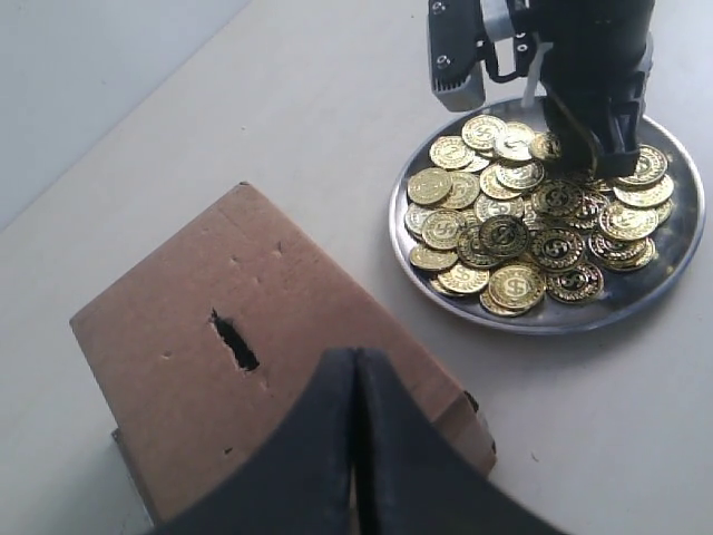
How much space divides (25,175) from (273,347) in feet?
1.403

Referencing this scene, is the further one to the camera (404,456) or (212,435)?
(212,435)

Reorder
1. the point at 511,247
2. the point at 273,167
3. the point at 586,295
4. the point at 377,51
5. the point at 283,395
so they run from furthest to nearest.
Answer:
the point at 377,51 > the point at 273,167 > the point at 511,247 > the point at 586,295 > the point at 283,395

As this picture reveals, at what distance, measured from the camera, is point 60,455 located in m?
0.397

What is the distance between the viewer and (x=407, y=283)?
385 millimetres

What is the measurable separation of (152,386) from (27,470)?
0.204 metres

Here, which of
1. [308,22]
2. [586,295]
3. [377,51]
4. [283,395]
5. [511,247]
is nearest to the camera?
[283,395]

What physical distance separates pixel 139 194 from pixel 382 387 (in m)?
0.483

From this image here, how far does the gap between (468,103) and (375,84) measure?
8.56 inches

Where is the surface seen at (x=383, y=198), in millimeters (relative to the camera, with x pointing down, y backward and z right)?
(-35, -434, 24)

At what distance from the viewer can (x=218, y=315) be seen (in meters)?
0.288

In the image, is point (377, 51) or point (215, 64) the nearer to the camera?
point (377, 51)

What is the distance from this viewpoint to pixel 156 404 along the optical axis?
0.889 feet

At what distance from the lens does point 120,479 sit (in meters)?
0.372

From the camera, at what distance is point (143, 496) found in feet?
1.178

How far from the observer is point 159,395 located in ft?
0.895

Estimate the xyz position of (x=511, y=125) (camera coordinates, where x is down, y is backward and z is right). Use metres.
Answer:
(-0.091, -0.424, 0.122)

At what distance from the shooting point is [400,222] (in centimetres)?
40.5

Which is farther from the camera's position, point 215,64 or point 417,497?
point 215,64

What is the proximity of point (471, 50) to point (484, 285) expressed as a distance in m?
0.148

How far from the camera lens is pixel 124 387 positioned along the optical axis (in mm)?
282

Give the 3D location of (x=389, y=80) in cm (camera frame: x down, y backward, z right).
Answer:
(-15.0, -50.7, 3.3)

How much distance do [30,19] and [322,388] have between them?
1.774 ft
